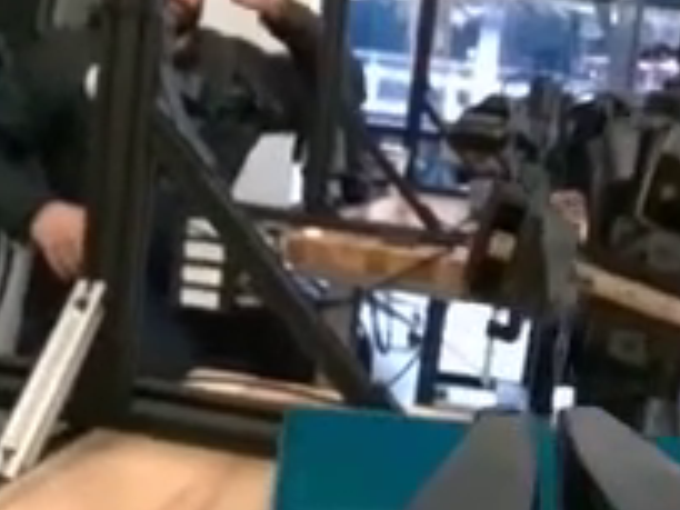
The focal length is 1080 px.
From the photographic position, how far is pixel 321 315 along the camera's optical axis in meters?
0.78

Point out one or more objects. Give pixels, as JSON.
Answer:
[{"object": "person", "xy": [188, 75]}]

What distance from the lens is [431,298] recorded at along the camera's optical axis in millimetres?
1953

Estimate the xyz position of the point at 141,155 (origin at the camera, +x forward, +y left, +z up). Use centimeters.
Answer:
(77.2, 13.4, 6.9)

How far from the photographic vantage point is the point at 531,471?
0.296ft

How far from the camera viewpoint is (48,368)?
747 mm

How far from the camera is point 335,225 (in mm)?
1961

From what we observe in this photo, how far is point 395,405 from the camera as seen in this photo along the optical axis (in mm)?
761

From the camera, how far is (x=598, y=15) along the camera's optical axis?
4401mm

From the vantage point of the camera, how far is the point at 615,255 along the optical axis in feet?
1.82

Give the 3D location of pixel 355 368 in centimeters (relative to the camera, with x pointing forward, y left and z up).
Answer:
(76.5, -1.2, -8.0)
